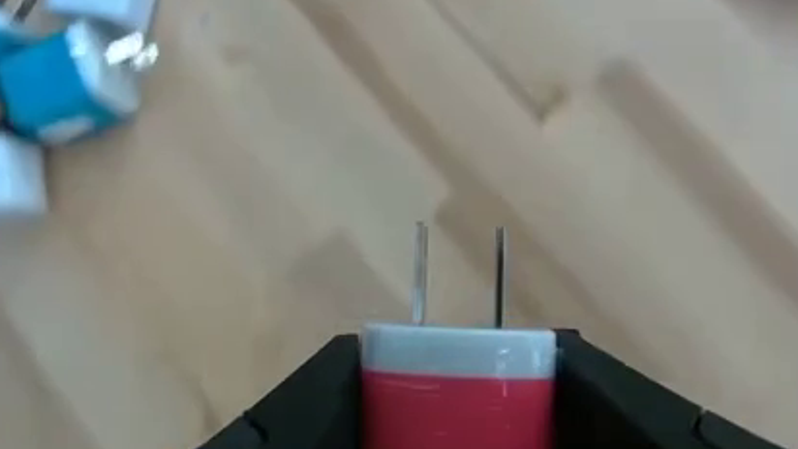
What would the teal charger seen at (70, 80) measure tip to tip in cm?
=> 6.6cm
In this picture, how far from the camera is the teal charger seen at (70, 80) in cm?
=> 24.4cm
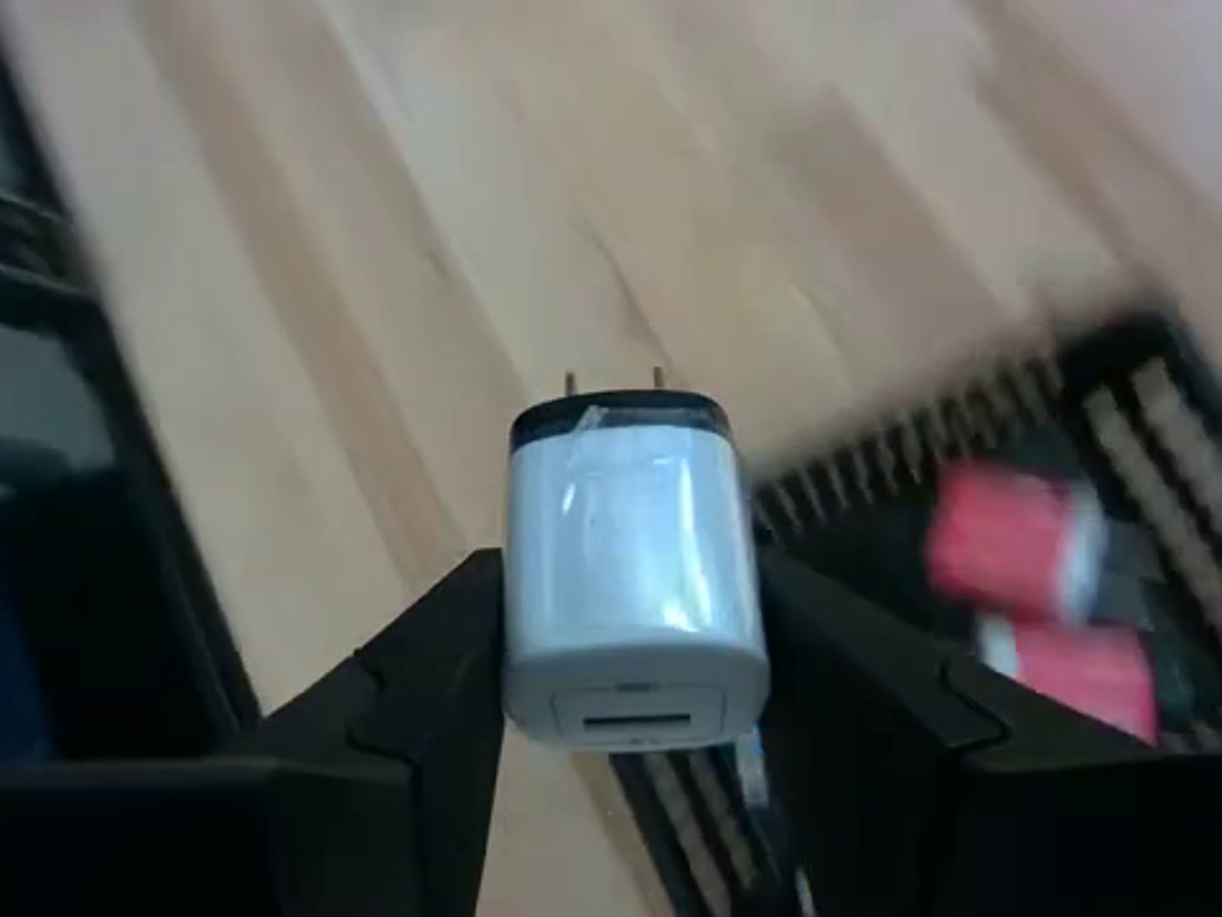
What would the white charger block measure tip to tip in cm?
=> 4.2cm
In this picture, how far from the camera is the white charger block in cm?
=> 8.7cm
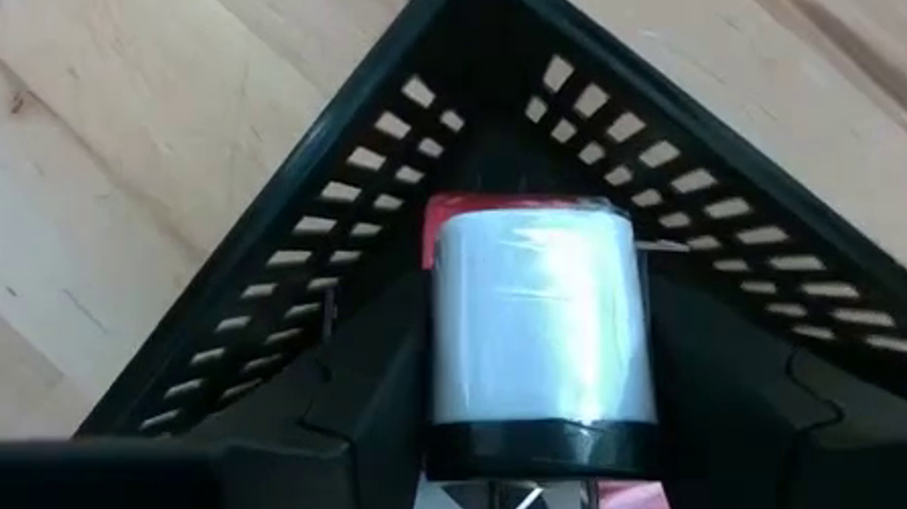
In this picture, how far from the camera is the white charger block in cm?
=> 8.7cm
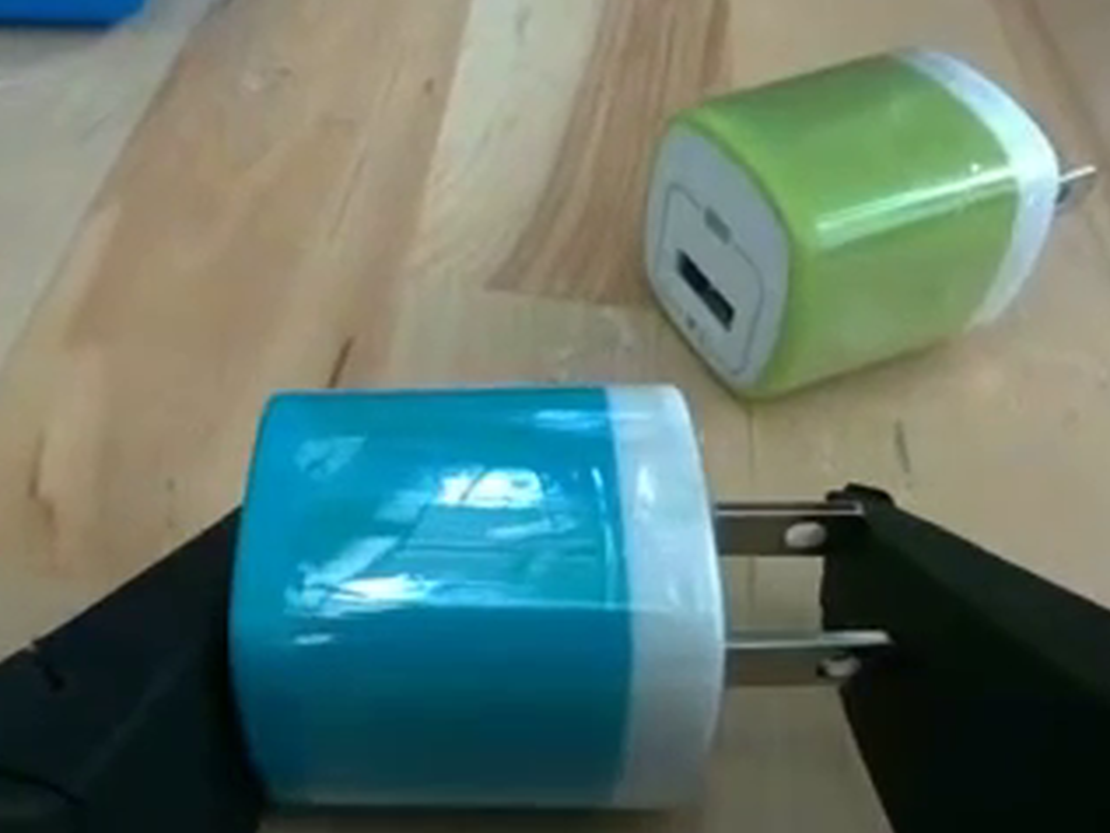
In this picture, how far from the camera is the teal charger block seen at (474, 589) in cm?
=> 8.0cm
